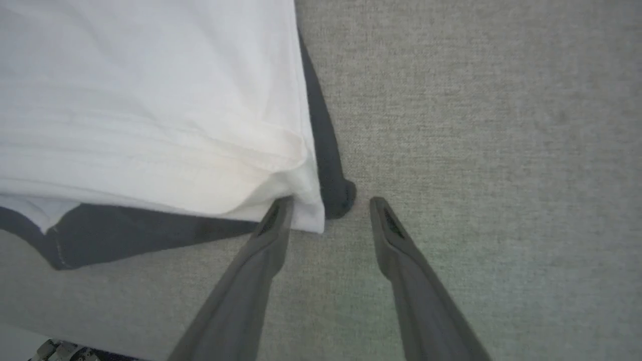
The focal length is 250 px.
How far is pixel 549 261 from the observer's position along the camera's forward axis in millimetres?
97

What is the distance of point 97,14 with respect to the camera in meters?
0.122

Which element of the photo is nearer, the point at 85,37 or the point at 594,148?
the point at 594,148

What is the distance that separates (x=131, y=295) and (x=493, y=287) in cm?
17.1

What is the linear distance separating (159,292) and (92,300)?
41 mm

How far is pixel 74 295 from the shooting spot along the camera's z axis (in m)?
0.127

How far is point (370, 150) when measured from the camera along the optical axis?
0.110 meters

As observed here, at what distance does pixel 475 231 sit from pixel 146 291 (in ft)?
0.519

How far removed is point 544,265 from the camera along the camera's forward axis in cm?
9.7

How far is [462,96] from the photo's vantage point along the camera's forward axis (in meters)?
0.106

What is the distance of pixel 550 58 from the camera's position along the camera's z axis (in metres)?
0.101

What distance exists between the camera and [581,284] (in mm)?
95

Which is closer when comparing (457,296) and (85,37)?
(457,296)

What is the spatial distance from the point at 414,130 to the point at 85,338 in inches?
7.80

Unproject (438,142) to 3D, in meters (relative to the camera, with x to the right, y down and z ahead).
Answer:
(0.051, -0.016, 0.106)

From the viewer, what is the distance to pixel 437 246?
0.106 m

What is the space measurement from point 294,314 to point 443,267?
7.0 centimetres

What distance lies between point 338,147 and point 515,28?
9.3 cm

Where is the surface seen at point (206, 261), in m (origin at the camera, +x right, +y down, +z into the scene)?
(-0.057, 0.042, 0.124)

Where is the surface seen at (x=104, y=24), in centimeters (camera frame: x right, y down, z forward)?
(-11.3, -8.2, 12.3)
